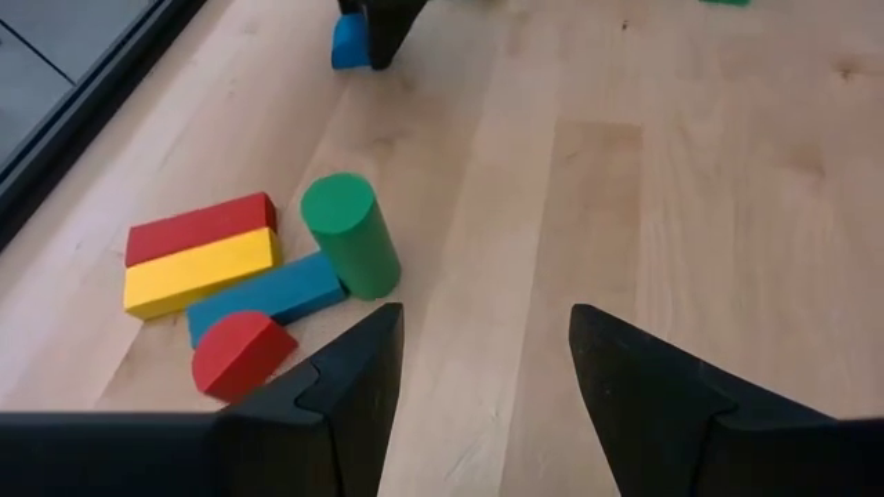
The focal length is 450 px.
Input: what depth is the red bar near (x=200, y=229) at
Output: 233mm
Input: How far in front of the tool tip does the red half-round near (x=243, y=351) sit along the gripper's axis, ignoring sideways offset?
Output: 62mm
Input: how do i move the hand so it points straight at the red half-round near (x=243, y=351), left/right and up/down
Output: Left by 94mm / down by 46mm
Input: Sideways adjustment for the red bar near (x=200, y=229)?
Output: Left by 139mm
